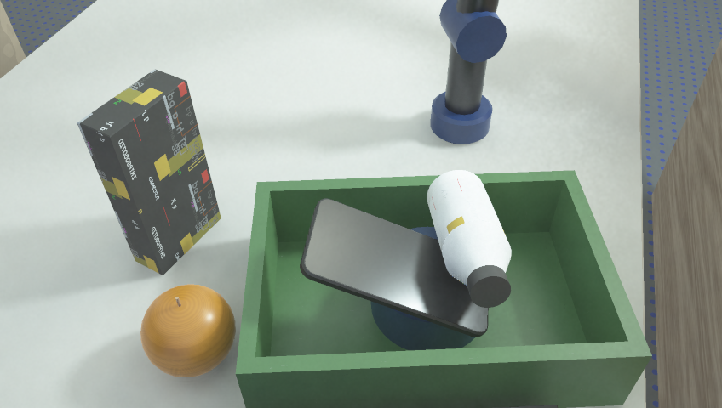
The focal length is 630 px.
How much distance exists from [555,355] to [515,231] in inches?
7.77

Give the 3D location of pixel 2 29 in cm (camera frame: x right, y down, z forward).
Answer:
(-111.5, -54.4, 194.5)

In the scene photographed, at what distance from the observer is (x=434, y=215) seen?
53.3cm

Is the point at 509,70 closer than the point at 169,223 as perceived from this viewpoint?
No

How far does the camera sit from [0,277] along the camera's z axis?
0.606m

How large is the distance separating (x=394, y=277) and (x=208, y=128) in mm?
381

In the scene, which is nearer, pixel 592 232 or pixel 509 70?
pixel 592 232

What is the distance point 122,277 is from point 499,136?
0.447 metres

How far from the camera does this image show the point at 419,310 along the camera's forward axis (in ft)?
1.566

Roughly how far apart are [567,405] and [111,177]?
418mm

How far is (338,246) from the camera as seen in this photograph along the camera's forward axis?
19.01 inches

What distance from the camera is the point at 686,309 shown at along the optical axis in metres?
1.146

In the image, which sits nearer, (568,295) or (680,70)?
(568,295)

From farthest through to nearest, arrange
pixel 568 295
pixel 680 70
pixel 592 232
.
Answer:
pixel 680 70 > pixel 568 295 > pixel 592 232

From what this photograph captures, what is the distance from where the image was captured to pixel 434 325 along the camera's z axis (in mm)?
506

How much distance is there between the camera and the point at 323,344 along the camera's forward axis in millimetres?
545

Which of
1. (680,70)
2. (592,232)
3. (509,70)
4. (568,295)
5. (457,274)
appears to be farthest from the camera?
(680,70)

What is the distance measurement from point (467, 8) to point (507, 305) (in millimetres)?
298

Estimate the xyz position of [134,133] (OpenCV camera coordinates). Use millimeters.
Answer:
(-182, -57, 503)

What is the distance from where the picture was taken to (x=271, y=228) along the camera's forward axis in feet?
1.893

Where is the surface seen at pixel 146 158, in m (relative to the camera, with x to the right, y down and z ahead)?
(-0.180, -0.038, 0.526)

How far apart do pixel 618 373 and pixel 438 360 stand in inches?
5.46

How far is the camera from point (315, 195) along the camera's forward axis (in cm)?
58.5
